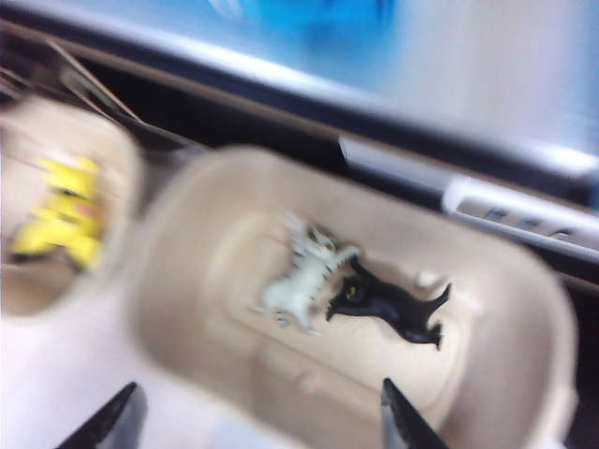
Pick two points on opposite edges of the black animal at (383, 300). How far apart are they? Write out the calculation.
Physical size ≈ 4.7 cm
Endpoints: (340, 289), (433, 313)
Size in pixels = √((433 − 340)² + (313 − 289)²) = 96 px
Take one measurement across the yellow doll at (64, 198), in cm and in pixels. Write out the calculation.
Physical size ≈ 5.8 cm
Endpoints: (55, 251), (72, 158)
Size in pixels = √((72 − 55)² + (251 − 158)²) = 95 px
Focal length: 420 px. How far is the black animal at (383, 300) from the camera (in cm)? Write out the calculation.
Distance = focal length × physical size / size in pixels = 420 × 4.7 / 96 = 20.6 cm
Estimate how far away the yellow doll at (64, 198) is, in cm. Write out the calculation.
Distance = focal length × physical size / size in pixels = 420 × 5.8 / 95 = 25.6 cm
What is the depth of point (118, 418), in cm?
8.5
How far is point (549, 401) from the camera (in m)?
0.164
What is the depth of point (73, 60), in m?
0.178
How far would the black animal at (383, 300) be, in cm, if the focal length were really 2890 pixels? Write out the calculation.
Distance = focal length × physical size / size in pixels = 2890 × 4.7 / 96 = 141.5 cm
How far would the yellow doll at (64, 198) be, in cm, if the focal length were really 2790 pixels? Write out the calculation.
Distance = focal length × physical size / size in pixels = 2790 × 5.8 / 95 = 170.3 cm
